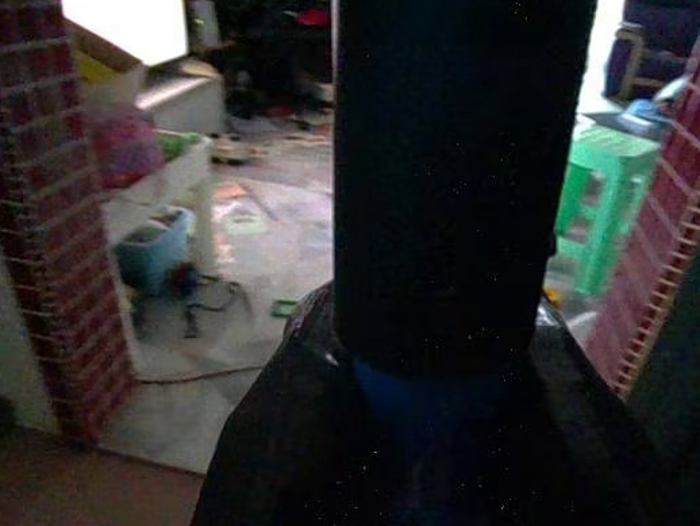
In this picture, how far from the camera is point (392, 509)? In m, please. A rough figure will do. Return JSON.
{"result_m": 0.07}
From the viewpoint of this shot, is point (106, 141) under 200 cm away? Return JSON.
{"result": true}
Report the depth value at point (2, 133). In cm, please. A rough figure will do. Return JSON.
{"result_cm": 74}
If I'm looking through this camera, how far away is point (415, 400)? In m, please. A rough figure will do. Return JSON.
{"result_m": 0.06}
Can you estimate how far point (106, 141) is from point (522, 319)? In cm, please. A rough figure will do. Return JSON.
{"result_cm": 112}
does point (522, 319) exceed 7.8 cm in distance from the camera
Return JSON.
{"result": false}
